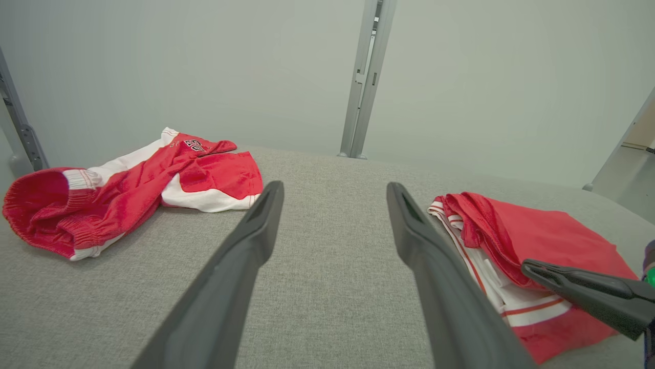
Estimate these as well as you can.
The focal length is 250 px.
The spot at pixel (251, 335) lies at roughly 0.194 m from the camera.
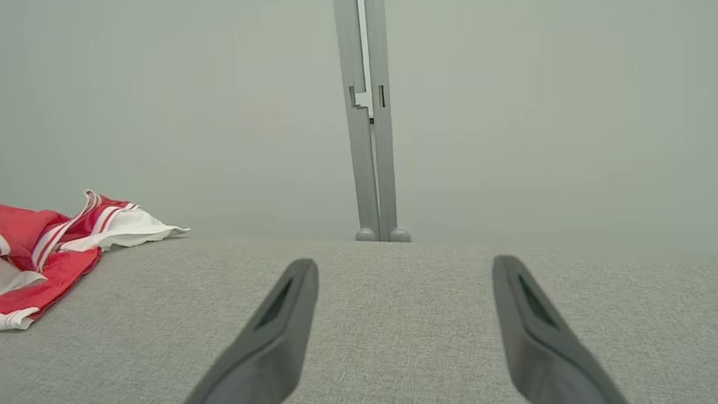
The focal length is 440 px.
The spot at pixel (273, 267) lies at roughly 0.458 m from the camera.
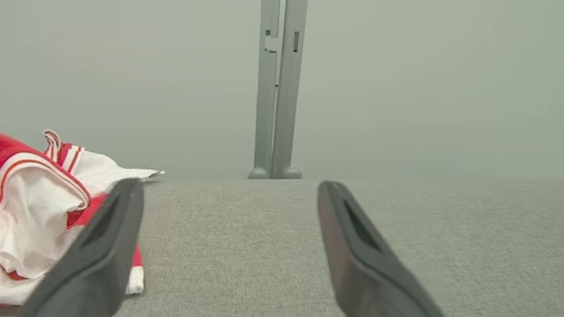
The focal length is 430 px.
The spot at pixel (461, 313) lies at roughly 0.316 m from the camera.
